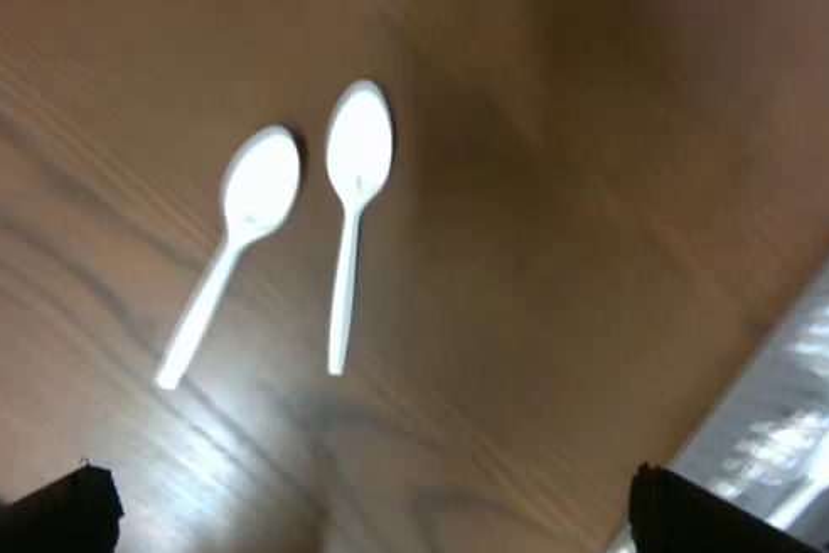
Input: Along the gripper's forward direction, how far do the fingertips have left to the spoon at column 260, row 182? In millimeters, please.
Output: 246 millimeters.
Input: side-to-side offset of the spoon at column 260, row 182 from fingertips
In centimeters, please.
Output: Maybe 6.3 centimeters left.
